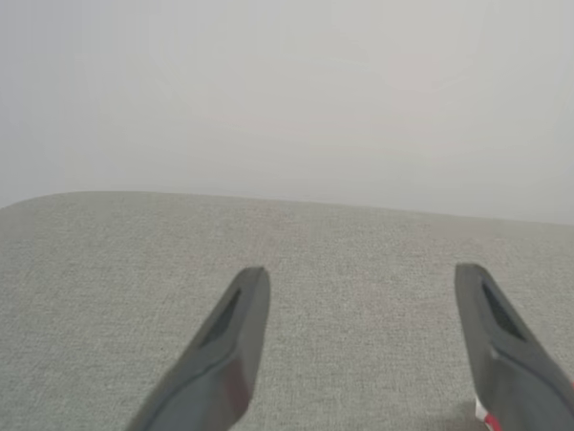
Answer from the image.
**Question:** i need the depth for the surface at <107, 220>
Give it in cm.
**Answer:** Close to 44.1 centimeters.

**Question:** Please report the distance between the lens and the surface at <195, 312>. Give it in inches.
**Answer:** It's 12.6 inches away.

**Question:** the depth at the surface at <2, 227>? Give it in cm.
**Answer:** Roughly 43.9 centimeters.

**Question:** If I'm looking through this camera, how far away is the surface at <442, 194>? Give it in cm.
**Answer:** The camera is 68.1 centimeters from the surface at <442, 194>.

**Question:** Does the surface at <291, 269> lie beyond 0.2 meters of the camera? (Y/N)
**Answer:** Y.

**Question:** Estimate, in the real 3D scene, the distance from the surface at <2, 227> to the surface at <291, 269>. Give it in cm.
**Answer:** They're about 25.6 centimeters apart.

